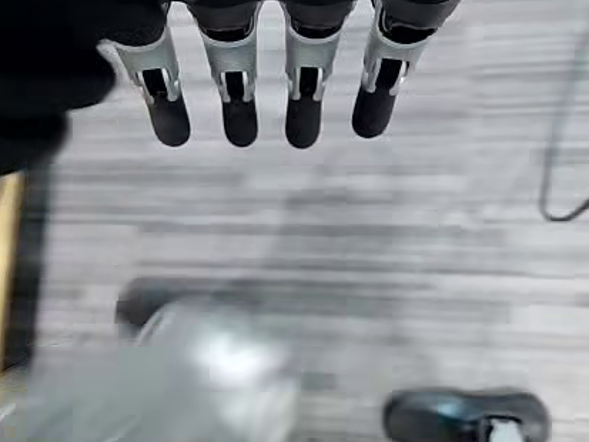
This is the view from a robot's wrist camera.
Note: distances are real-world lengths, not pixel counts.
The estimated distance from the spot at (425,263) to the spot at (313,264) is 14 centimeters.
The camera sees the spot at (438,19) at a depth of 10 centimeters.
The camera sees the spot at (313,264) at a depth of 57 centimeters.
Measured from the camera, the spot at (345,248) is 58 centimeters away.
